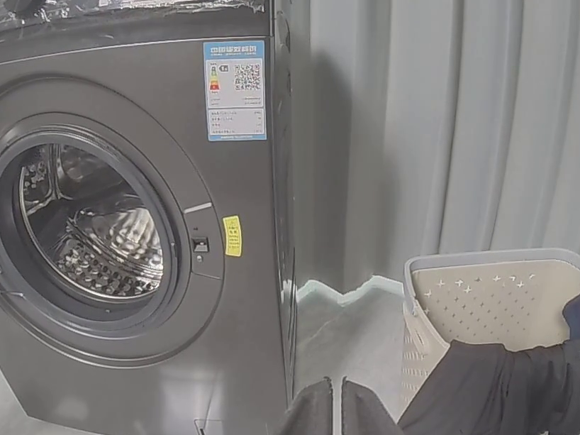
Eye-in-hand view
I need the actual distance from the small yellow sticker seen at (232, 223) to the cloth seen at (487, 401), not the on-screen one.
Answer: about 40 cm
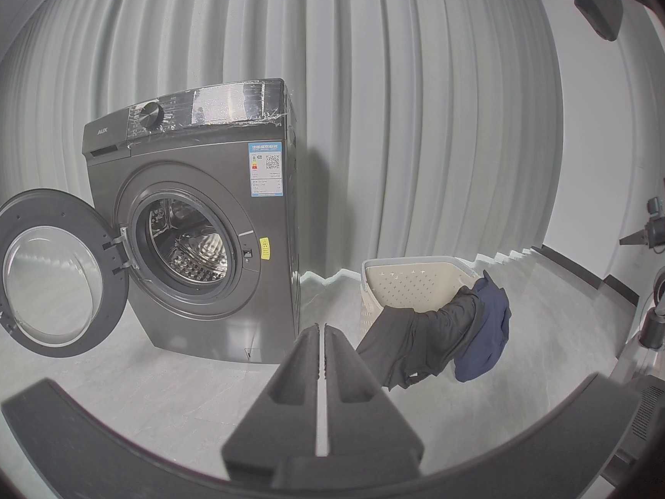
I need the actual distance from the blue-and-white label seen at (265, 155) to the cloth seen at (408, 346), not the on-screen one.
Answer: about 54 cm
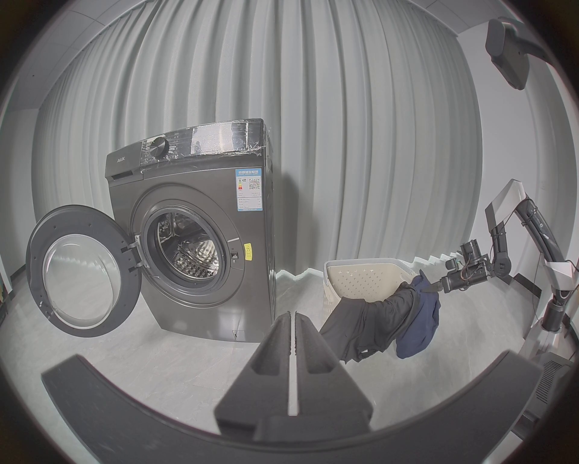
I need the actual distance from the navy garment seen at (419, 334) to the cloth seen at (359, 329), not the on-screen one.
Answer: about 29 cm
